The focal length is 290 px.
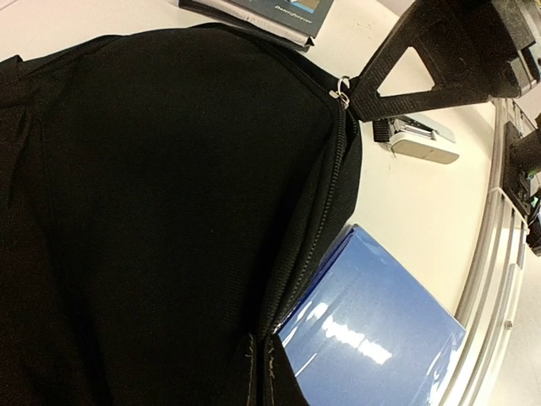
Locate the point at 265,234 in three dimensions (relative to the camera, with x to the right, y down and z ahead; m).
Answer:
(0.001, 0.019, 0.150)

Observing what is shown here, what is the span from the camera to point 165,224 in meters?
0.16

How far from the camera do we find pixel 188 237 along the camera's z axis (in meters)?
0.15

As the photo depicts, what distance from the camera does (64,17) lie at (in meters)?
0.26

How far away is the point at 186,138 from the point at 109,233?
0.244 ft

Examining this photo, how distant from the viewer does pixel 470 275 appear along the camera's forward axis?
254mm

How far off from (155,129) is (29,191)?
102mm

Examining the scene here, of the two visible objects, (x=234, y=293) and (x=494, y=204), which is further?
(x=494, y=204)

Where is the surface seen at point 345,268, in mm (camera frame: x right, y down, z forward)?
(62, 54, 208)

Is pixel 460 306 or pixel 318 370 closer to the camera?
pixel 318 370

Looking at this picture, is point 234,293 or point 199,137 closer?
point 234,293

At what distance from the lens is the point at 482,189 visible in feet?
1.03

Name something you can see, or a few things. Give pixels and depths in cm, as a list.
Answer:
- bag (169, 194): 16.1 cm

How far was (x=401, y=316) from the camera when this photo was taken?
0.20 m

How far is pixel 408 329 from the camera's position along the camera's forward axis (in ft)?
0.66

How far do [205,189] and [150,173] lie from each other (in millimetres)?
37

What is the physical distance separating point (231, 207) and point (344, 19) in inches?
15.04

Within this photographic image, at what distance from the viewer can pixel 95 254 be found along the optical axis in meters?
0.15
